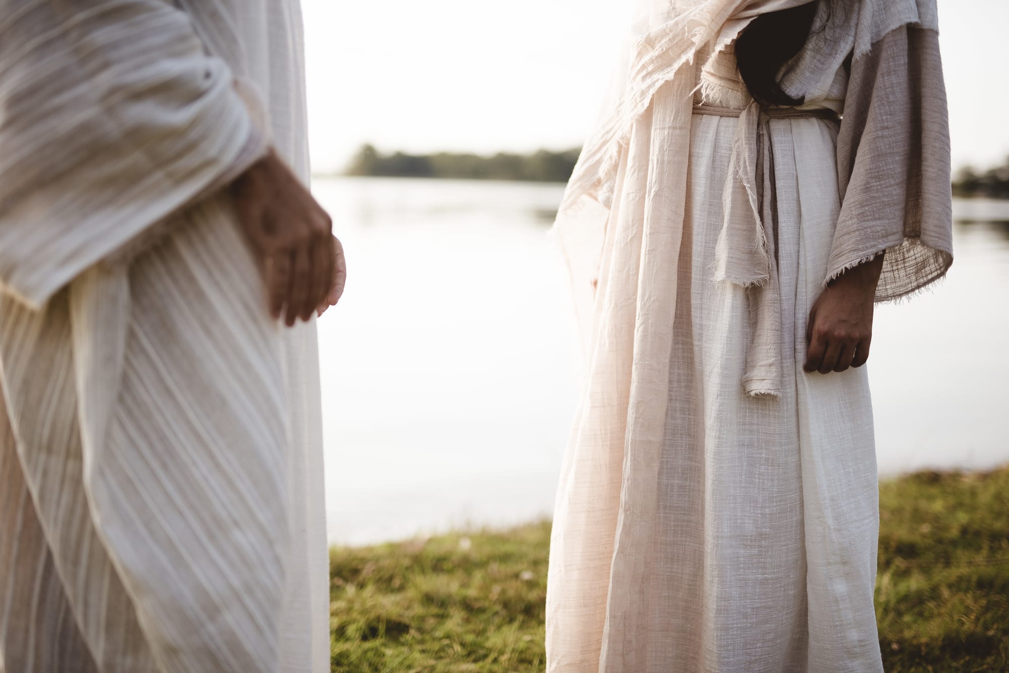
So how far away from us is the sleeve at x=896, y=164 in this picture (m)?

~1.63 m.

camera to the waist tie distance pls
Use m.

~1.68 m.

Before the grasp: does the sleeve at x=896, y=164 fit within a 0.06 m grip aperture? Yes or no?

No.

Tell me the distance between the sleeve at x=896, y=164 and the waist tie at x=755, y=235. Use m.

~0.21 m.

